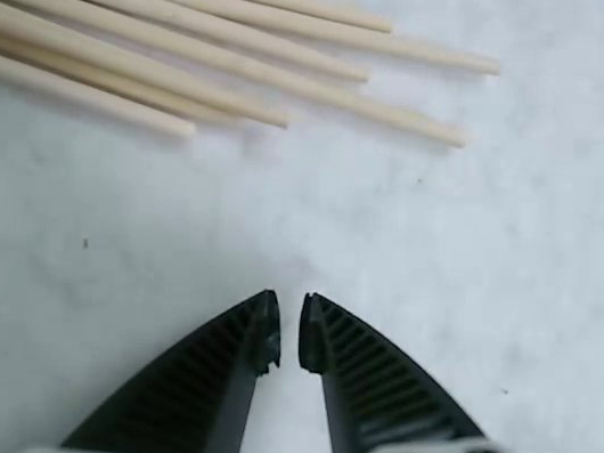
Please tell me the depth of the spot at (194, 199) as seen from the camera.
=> Roughly 5.8 inches from the viewpoint.
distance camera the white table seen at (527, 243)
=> About 6.2 inches from the camera.
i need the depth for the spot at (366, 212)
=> It's roughly 6.0 inches from the lens.
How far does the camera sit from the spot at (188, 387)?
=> Approximately 3.9 inches.
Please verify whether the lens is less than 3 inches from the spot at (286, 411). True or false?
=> false
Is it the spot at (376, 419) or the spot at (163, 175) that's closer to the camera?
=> It's the spot at (376, 419).
